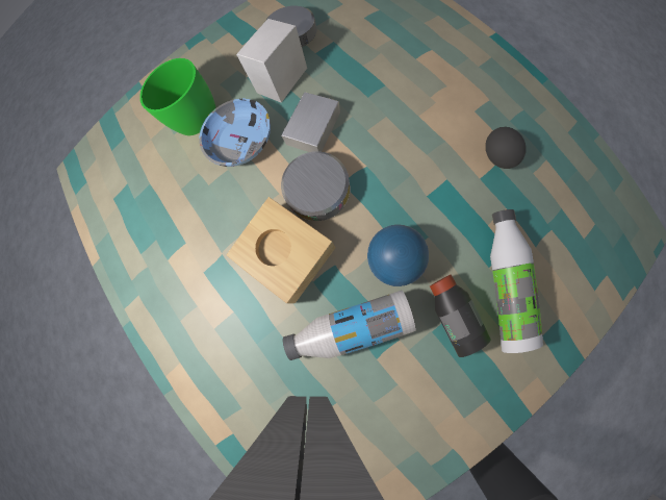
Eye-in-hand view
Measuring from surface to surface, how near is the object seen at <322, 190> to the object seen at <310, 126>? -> approximately 7 millimetres
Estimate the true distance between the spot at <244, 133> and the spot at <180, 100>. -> approximately 107 millimetres
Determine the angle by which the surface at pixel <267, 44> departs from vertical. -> approximately 90 degrees
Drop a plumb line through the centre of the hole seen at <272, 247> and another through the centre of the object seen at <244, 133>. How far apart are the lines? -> approximately 178 millimetres
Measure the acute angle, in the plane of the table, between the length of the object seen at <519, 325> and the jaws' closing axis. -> approximately 84 degrees
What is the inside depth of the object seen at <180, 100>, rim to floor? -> approximately 92 millimetres
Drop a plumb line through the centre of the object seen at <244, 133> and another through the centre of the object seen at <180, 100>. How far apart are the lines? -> approximately 105 millimetres
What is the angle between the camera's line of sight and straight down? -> approximately 10 degrees
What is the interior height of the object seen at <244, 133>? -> approximately 26 millimetres
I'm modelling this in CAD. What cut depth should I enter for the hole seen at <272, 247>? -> approximately 13 millimetres
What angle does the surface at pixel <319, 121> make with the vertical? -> approximately 90 degrees
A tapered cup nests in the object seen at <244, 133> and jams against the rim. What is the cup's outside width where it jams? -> approximately 98 millimetres
